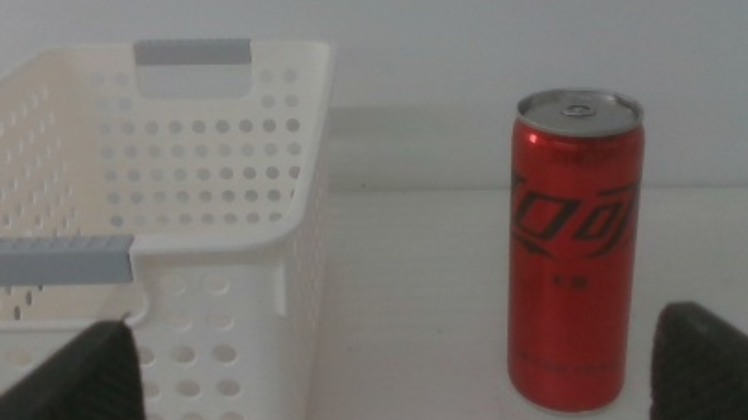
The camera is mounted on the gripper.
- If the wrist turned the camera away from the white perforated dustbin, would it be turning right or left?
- right
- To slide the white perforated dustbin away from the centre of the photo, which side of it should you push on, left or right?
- right
